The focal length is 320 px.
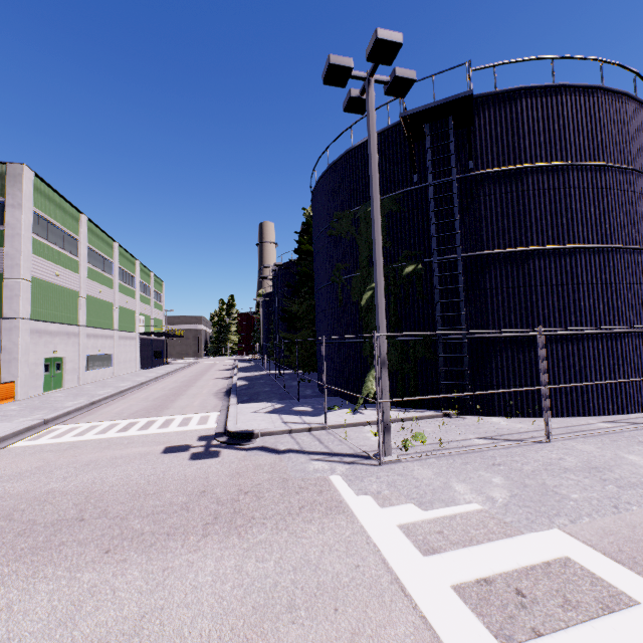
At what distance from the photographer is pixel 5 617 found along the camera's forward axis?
3.74 m

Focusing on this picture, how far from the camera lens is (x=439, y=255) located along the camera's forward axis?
41.6ft

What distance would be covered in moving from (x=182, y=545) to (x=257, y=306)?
65567 millimetres

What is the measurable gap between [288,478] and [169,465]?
339 centimetres

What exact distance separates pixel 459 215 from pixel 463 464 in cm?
919

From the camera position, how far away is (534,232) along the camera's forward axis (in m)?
11.7

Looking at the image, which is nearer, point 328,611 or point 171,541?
point 328,611

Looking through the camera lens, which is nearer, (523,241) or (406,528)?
(406,528)

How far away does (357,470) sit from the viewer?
24.2 feet

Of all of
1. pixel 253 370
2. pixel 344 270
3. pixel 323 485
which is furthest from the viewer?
pixel 253 370

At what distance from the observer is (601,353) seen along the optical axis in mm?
11453

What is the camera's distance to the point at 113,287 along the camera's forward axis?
35656 millimetres

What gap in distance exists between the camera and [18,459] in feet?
30.4

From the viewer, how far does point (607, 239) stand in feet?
38.7

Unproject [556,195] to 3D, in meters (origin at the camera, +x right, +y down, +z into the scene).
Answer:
(8.60, -4.62, 11.78)

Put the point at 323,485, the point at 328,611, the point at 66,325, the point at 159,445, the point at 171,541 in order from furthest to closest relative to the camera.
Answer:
the point at 66,325 → the point at 159,445 → the point at 323,485 → the point at 171,541 → the point at 328,611

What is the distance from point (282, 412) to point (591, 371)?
37.4 feet

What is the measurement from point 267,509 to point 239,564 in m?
1.46

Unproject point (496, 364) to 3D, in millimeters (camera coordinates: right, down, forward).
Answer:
(6412, 1562, 11758)

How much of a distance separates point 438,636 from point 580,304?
1211cm

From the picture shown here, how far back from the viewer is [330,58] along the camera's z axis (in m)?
7.96

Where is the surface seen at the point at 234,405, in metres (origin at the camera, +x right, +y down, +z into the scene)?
(-4.02, 3.88, 14.88)
